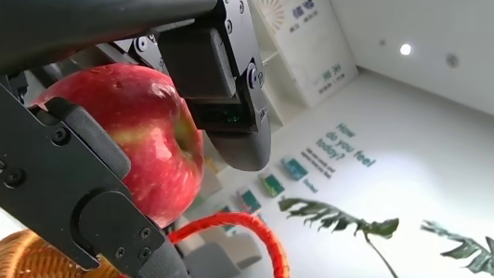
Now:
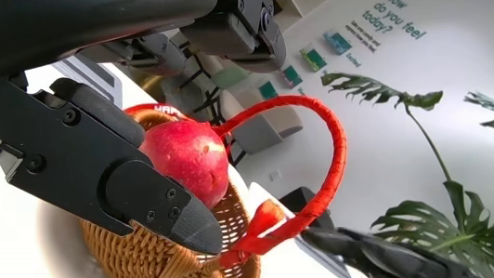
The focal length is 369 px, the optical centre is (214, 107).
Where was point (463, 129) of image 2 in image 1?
[426, 262]
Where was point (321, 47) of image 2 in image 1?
[279, 173]
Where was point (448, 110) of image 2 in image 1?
[406, 238]
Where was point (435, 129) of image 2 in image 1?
[397, 260]
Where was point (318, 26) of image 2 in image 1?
[275, 152]
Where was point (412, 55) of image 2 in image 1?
[365, 182]
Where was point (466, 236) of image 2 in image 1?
out of view
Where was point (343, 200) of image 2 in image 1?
out of view
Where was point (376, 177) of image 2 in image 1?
out of view
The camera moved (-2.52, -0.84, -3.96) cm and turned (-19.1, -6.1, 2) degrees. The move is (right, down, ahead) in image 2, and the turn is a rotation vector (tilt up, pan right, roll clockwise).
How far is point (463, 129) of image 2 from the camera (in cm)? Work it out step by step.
In image 1: (426, 262)
Lens distortion: small
With the camera's turn undone = (426, 262) rotated by (19.1, 6.1, -2) degrees = (466, 128)
Disparity in x = 466 - 463 = 3 px, too small to triangulate
Depth: about 241.1 cm
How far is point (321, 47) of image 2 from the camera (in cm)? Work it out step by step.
In image 1: (279, 173)
Lens distortion: small
With the camera's turn undone = (279, 173) rotated by (19.1, 6.1, -2) degrees = (321, 46)
Disparity in y = 46 - 47 = -1 px, too small to triangulate
Depth: about 361.4 cm
